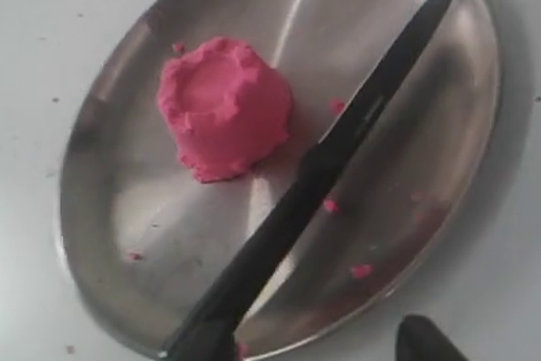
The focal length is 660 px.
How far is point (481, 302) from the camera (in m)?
0.271
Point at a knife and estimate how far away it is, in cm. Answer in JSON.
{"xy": [330, 168], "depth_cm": 30.7}
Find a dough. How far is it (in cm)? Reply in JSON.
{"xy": [224, 108], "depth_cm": 32.6}
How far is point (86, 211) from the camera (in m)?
0.378
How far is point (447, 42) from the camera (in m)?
0.325
